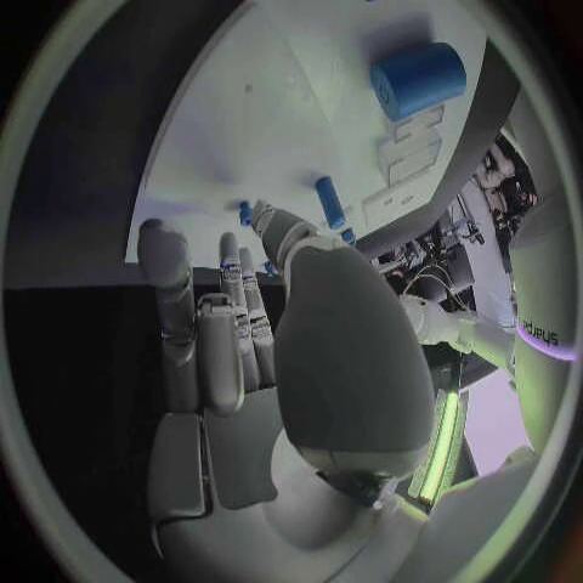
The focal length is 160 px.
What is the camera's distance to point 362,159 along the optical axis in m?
0.135

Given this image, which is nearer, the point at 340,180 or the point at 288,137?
the point at 288,137

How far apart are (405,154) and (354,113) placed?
2.76 inches

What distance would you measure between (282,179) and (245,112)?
61mm

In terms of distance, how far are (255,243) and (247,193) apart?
0.093 m

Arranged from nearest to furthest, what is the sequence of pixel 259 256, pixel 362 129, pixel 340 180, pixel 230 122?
pixel 230 122 → pixel 362 129 → pixel 340 180 → pixel 259 256

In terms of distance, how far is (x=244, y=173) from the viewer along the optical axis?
0.110 m

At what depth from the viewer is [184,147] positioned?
0.071 meters

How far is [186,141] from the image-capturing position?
69 millimetres

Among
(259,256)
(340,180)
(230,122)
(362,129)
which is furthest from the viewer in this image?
(259,256)

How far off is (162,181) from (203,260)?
0.135 meters

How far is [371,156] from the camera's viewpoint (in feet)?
0.431

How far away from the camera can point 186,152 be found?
0.074 metres

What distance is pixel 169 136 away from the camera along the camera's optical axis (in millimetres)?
61

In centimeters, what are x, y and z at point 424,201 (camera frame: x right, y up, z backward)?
(29.4, 15.5, -26.0)

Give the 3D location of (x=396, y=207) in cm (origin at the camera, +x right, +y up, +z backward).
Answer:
(19.7, 12.2, -24.5)

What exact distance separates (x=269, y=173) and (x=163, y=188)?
3.18 inches

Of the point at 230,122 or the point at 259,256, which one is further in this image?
the point at 259,256

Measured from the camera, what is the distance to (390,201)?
213 millimetres

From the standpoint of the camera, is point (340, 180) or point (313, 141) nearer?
point (313, 141)

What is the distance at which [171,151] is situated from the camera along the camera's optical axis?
69 millimetres

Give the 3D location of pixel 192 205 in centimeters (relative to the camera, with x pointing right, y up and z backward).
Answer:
(-7.9, 5.6, -11.5)

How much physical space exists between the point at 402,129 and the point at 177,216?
200mm
